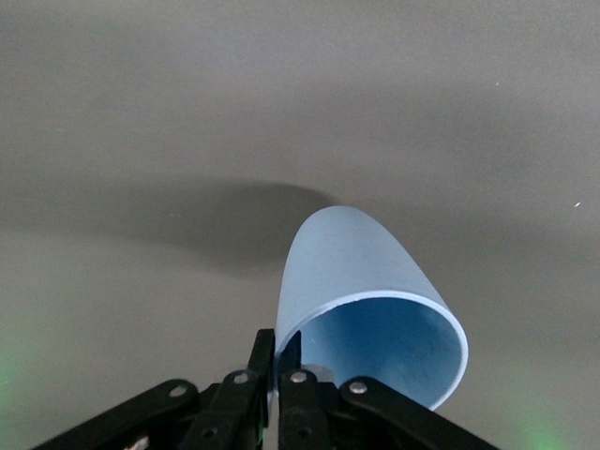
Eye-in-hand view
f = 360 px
I need the actual distance from point [235, 351] to point [90, 136], not the on-screen one. Tell me briefly. Just about 21.7 centimetres.
Point [286, 343] vs point [394, 77]: is the first one farther from the camera? True or false? False.
Which one is farther, camera-wise: point [540, 351] or point [90, 136]? Tell me briefly. Point [540, 351], by depth.
